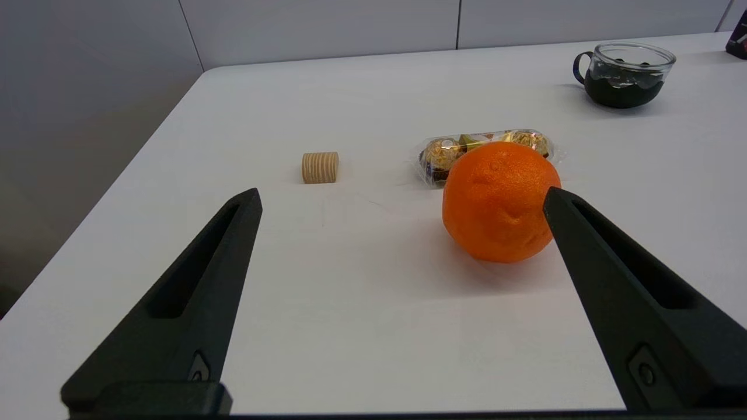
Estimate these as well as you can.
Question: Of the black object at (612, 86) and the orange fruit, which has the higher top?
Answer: the orange fruit

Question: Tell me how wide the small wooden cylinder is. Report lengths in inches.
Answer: around 1.3 inches

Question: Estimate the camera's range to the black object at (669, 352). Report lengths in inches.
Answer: around 2.7 inches

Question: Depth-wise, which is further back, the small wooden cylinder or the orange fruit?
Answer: the small wooden cylinder

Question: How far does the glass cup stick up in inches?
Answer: around 2.0 inches

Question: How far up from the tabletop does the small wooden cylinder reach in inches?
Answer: around 0.7 inches

